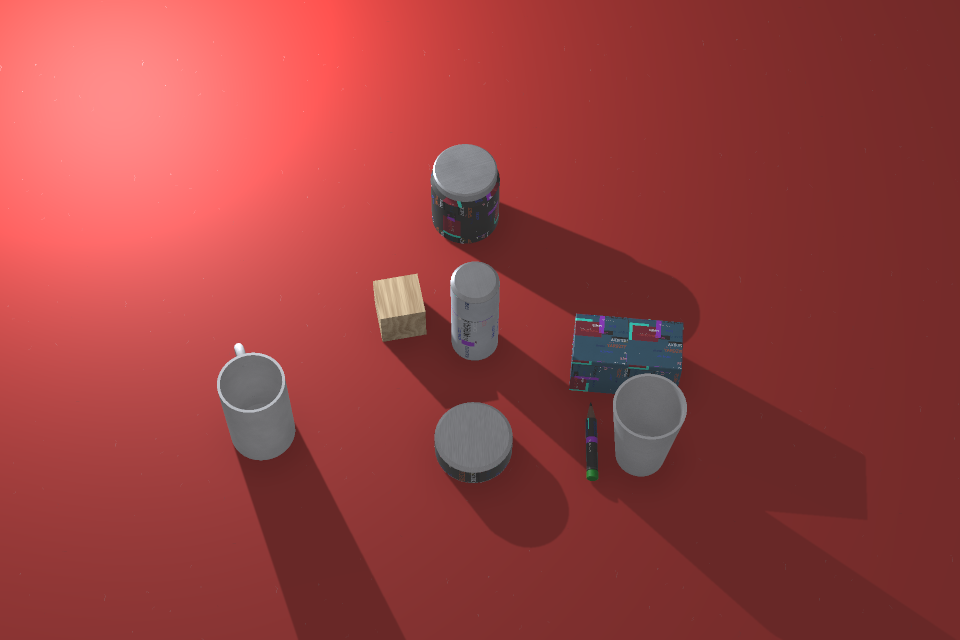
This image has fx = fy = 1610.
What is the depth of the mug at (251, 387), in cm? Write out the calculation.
True span ≈ 12.9 cm
Opposite edges: (243, 347), (267, 459)
Apparent span = √((267 - 243)² + (459 - 347)²) = 115 px
Depth = focal length · true span / apparent span = 1610 · 12.9 / 115 = 180.6 cm
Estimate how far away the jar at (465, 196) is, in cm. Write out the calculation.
True span ≈ 11.8 cm
Opposite edges: (465, 144), (465, 243)
Apparent span = 243 - 144 = 99 px
Depth = focal length · true span / apparent span = 1610 · 11.8 / 99 = 191.9 cm
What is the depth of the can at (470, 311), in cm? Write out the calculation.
True span ≈ 5.1 cm
Opposite edges: (451, 311), (498, 311)
Apparent span = 498 - 451 = 47 px
Depth = focal length · true span / apparent span = 1610 · 5.1 / 47 = 174.7 cm
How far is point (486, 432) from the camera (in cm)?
174.2
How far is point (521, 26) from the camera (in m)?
2.078
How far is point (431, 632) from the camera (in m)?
1.664
